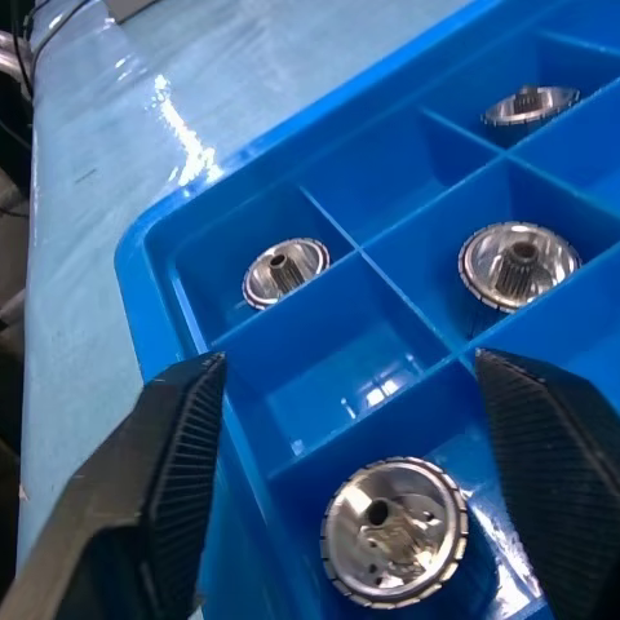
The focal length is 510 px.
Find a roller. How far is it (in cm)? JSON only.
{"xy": [393, 530], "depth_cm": 11.9}
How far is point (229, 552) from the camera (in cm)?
10.2
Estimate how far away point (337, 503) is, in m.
0.125
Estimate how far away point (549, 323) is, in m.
0.136
